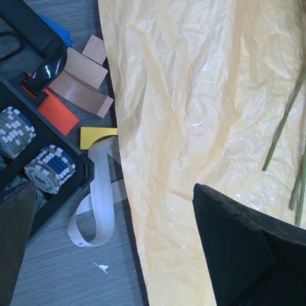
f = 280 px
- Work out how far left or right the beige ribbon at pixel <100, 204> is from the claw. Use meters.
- Around 0.017 m left.
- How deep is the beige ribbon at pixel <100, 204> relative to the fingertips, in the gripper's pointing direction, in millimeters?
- Around 76 mm to go.
